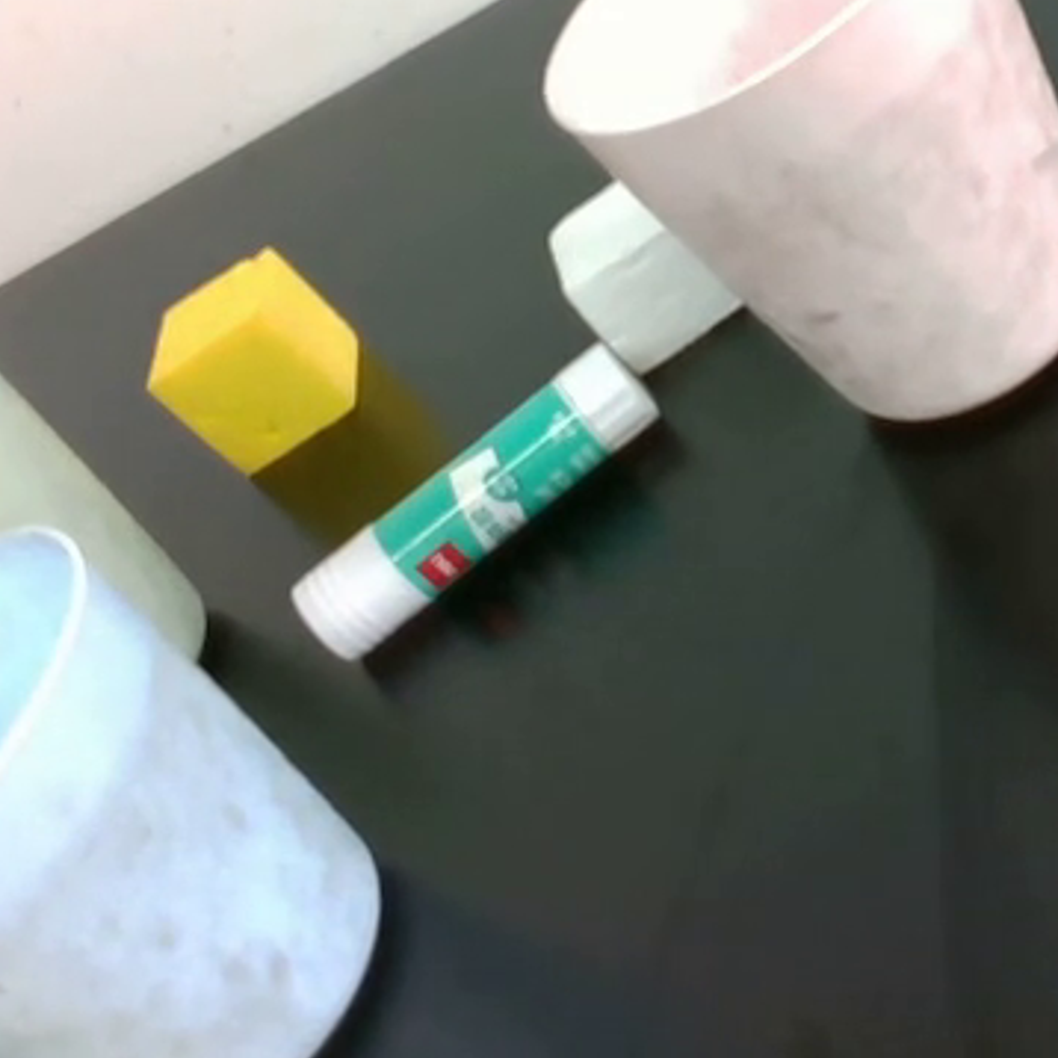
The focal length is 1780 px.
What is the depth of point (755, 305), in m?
0.274
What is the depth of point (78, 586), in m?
0.246
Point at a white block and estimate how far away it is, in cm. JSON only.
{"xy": [639, 288], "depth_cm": 34.2}
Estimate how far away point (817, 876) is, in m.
0.241
